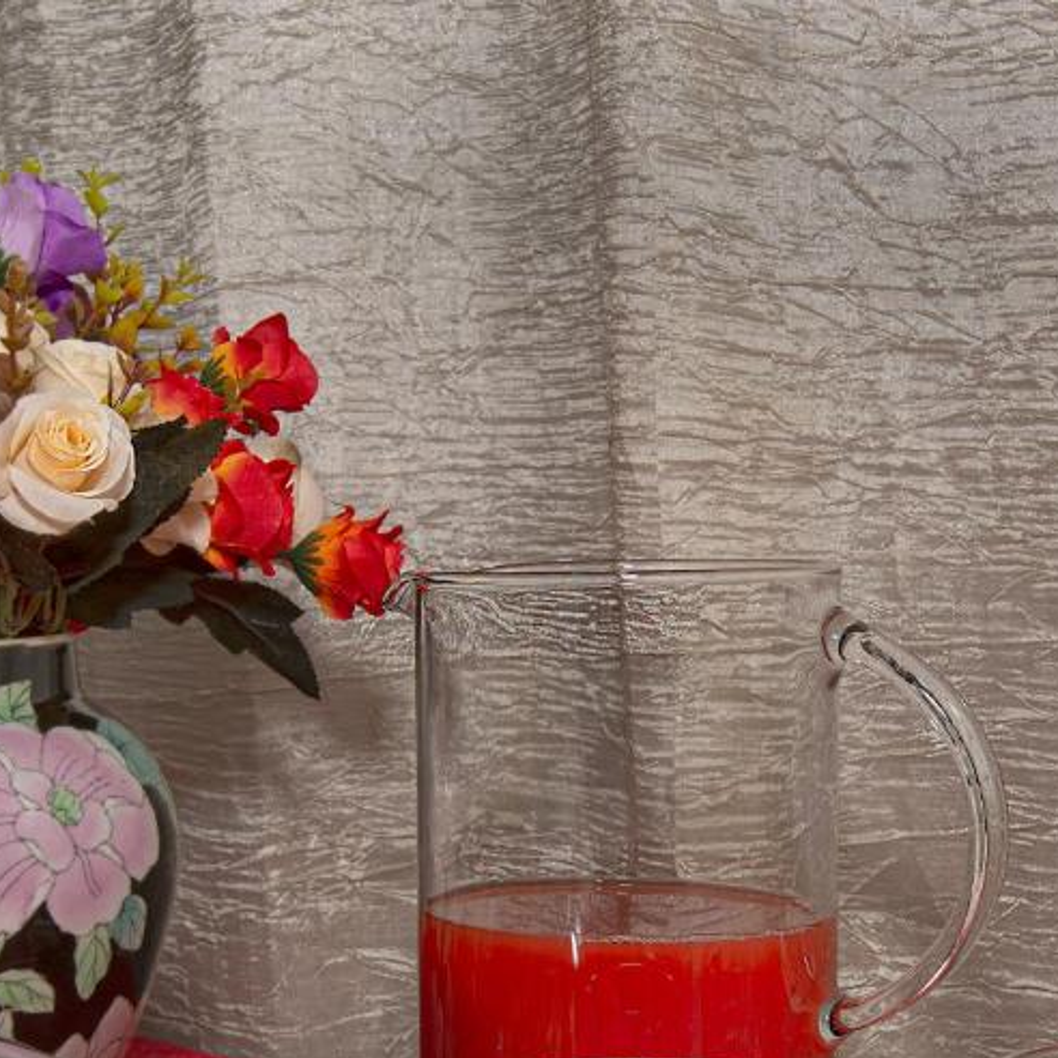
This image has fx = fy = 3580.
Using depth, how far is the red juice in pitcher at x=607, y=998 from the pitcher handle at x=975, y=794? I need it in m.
0.124

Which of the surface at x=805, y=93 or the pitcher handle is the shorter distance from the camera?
pitcher handle

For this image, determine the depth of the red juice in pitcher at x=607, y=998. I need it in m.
1.021

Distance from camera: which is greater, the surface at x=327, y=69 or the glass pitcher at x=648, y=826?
surface at x=327, y=69

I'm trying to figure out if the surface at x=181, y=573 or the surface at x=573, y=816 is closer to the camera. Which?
surface at x=573, y=816

